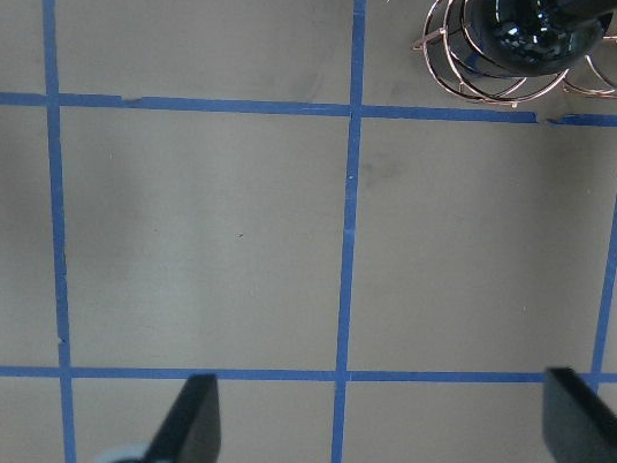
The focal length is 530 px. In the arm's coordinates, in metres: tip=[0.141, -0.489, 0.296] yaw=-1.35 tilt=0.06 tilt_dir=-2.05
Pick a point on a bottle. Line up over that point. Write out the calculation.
Bottle: pixel (535, 10)
Spot straight below the gripper: (337, 210)
Error right in the image ≈ 0.091 m
Error up in the image ≈ 0.129 m
Image right, in the arm's axes = (cos(yaw), sin(yaw)) = (cos(-1.35), sin(-1.35)) = (0.219, -0.976)
Image up, in the arm's axes = (-sin(yaw), cos(yaw)) = (0.976, 0.219)
Move = error right × image right + error up × image up = 0.091 × (0.219, -0.976) + 0.129 × (0.976, 0.219) = (0.146, -0.061) m
Goal = tip + move = (0.141, -0.489) + (0.146, -0.061) = (0.287, -0.550) m
Distance to move = √(0.146² + (-0.061)²) = 0.158 m
Already lined up (within 0.02 m)? 0.158 ≥ 0.02, so no
